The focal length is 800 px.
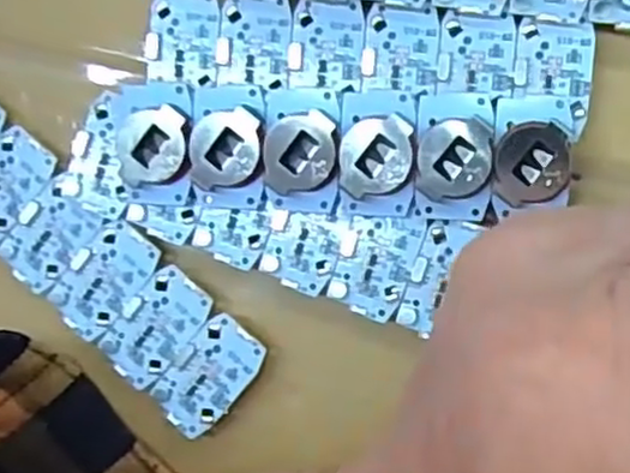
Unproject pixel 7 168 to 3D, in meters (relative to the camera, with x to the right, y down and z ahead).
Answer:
(-0.076, -0.017, 0.221)

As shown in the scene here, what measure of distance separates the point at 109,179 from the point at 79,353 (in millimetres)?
45

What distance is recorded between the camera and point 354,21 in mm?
195

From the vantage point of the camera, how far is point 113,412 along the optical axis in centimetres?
21.7

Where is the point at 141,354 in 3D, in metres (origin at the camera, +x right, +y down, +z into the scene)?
(-0.043, 0.030, 0.211)

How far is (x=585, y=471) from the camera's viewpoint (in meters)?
0.083

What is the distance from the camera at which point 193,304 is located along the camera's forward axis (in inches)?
8.16

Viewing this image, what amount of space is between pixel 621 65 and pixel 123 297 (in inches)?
5.31

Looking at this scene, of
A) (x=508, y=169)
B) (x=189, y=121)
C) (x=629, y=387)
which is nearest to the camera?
(x=629, y=387)

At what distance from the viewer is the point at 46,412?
22.1 cm

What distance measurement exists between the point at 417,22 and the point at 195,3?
2.19 inches

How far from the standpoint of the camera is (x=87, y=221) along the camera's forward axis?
21.6 cm

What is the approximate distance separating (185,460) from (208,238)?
2.22 inches

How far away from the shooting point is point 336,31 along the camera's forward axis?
19.6 centimetres

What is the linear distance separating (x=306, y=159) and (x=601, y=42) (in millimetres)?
74

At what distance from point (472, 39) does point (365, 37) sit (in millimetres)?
26

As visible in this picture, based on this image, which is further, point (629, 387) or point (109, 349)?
point (109, 349)

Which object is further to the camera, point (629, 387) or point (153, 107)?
point (153, 107)

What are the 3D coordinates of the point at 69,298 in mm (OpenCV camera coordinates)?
(-61, 16, 217)

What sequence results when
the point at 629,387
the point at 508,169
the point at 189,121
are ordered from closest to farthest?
the point at 629,387 → the point at 508,169 → the point at 189,121

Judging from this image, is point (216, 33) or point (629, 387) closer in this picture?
point (629, 387)

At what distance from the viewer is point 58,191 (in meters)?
0.218

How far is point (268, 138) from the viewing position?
194 millimetres
